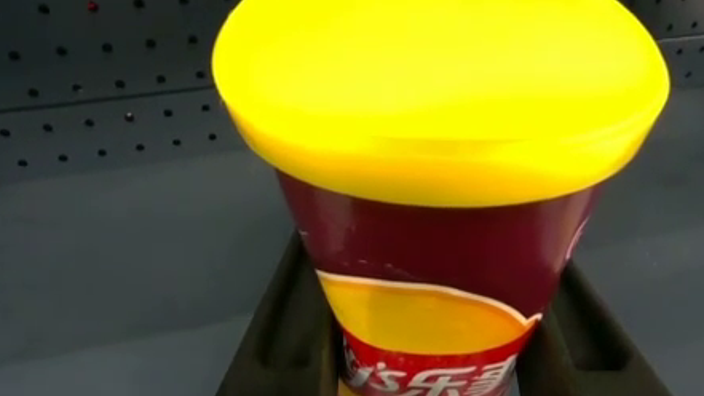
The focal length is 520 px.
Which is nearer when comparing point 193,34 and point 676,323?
point 676,323

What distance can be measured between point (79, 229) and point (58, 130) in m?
0.07

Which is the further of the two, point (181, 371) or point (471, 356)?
point (181, 371)

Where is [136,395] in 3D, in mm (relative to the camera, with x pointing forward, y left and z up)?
(235, 98, -90)

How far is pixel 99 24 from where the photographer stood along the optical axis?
0.32 m

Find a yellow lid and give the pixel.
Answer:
(438,72)

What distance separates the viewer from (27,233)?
12.35 inches

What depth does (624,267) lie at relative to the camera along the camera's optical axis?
0.30 metres

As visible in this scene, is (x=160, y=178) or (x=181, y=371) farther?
(x=160, y=178)

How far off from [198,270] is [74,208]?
0.332 ft

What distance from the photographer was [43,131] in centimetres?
34.2

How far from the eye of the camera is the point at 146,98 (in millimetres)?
349

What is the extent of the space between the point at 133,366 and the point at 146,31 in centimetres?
19.8

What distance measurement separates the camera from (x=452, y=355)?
0.249 ft

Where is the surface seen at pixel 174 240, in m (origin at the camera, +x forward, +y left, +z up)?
(0.311, 0.105, -0.026)

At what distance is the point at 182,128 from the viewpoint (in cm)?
36.8

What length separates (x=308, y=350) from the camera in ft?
0.26

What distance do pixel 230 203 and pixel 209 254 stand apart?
4.6 centimetres
